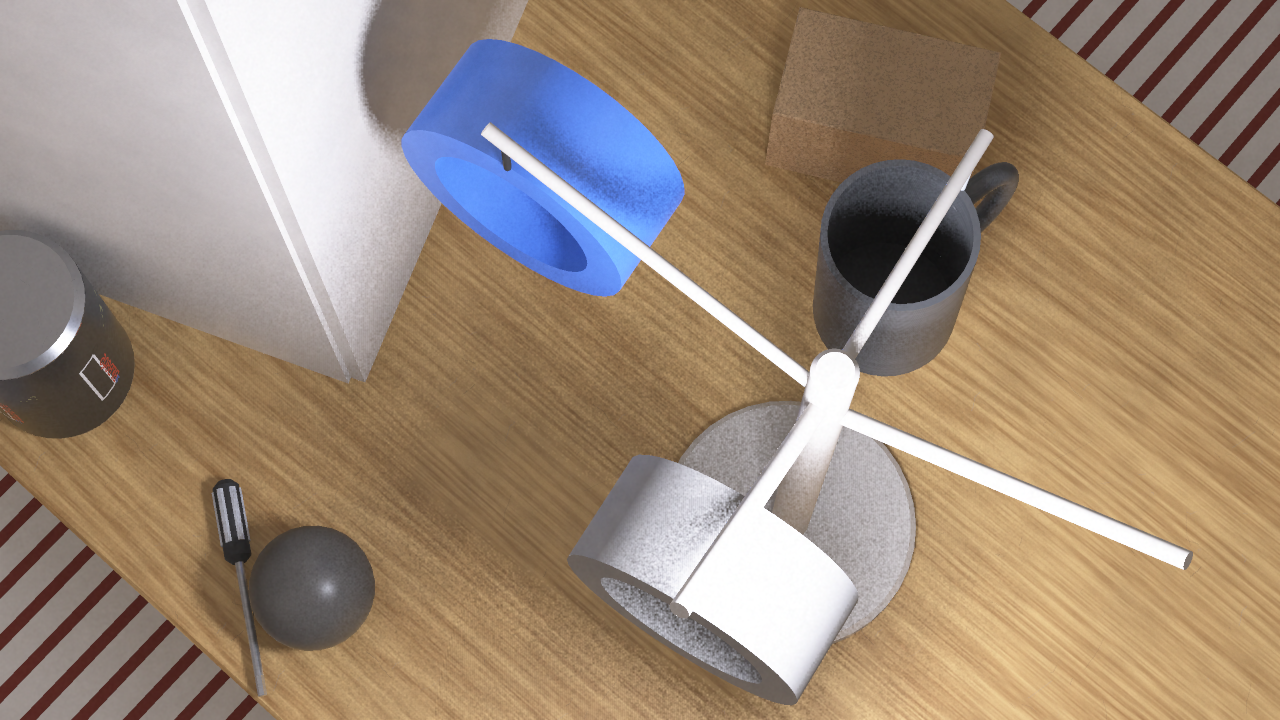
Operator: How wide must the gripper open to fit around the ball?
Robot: 0.059 metres
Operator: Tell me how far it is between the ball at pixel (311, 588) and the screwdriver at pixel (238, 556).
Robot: 0.069 metres
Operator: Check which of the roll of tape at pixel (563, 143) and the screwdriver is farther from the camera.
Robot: the screwdriver
